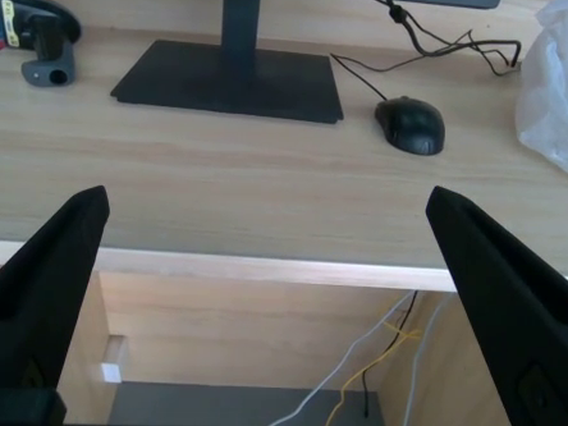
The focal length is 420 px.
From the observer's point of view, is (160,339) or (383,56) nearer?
(383,56)

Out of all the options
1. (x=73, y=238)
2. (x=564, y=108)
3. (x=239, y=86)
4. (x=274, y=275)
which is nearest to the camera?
(x=73, y=238)

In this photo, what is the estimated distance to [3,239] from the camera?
0.227 m

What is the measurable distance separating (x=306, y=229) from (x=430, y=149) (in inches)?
6.90

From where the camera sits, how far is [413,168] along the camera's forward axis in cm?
36.8

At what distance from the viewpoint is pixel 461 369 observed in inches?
32.97

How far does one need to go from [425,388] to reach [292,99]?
0.779m

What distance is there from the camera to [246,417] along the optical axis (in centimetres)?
106.6

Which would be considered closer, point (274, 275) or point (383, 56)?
point (274, 275)

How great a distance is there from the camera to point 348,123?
0.427 meters

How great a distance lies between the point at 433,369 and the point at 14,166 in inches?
35.28

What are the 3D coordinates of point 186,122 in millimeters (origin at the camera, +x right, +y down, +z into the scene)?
(-90, -83, 382)

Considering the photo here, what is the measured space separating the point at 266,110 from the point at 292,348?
30.56 inches

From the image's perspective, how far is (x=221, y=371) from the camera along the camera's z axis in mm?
1091

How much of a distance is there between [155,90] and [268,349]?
0.793m

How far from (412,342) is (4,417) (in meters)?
1.035

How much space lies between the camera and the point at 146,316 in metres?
0.930

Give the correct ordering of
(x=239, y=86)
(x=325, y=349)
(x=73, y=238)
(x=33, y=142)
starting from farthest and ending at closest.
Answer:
(x=325, y=349) → (x=239, y=86) → (x=33, y=142) → (x=73, y=238)

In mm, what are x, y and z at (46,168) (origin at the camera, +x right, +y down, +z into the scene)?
(-173, -32, 292)

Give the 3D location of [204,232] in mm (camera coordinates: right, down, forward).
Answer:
(-49, 13, 257)

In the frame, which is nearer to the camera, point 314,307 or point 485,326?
point 485,326

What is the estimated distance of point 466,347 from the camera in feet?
2.712

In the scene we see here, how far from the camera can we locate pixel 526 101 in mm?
436
